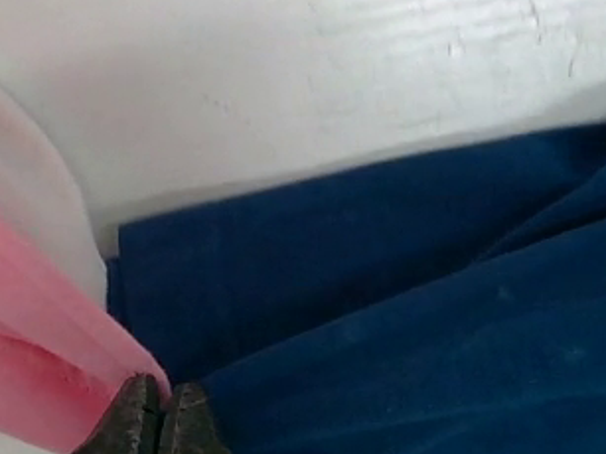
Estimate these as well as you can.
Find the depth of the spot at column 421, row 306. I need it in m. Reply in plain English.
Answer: Seen from the camera, the spot at column 421, row 306 lies at a depth of 0.182 meters.
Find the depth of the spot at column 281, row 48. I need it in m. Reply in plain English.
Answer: Seen from the camera, the spot at column 281, row 48 lies at a depth of 0.198 meters.
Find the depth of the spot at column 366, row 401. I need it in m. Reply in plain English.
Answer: Seen from the camera, the spot at column 366, row 401 lies at a depth of 0.176 meters.
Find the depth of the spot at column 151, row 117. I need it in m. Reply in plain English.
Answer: Seen from the camera, the spot at column 151, row 117 lies at a depth of 0.202 meters.
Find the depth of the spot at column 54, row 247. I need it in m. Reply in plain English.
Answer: Seen from the camera, the spot at column 54, row 247 lies at a depth of 0.186 meters.
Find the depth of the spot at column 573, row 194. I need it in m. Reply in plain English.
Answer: Seen from the camera, the spot at column 573, row 194 lies at a depth of 0.190 meters.
